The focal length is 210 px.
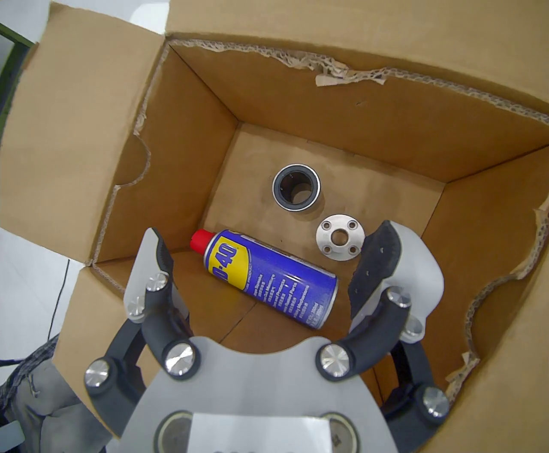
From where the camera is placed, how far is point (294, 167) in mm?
218

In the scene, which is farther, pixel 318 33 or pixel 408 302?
pixel 318 33

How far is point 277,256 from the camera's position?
0.24 m

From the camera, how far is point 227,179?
0.32 metres

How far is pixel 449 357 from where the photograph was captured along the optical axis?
119 millimetres

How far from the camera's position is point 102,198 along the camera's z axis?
187 millimetres

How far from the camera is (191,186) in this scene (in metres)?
0.28

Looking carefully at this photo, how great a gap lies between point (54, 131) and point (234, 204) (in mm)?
210

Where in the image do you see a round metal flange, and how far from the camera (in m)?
(340, 237), 0.250 m

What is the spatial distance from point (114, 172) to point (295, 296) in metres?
0.21

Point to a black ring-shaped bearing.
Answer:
(296, 188)

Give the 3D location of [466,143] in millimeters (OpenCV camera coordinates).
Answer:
(152, -57, 142)

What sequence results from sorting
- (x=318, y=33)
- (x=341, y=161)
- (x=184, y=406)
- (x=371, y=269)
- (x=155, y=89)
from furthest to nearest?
(x=341, y=161) > (x=155, y=89) > (x=318, y=33) > (x=371, y=269) > (x=184, y=406)

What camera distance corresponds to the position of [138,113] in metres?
0.18

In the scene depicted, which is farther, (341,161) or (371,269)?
(341,161)

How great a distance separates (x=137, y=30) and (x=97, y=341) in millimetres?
276

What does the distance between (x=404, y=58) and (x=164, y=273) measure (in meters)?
0.17

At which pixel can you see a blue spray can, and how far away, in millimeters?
[265, 278], 229 millimeters

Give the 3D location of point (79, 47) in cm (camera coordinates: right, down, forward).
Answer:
(-16.6, -15.2, 16.3)

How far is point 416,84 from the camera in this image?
11.3 centimetres
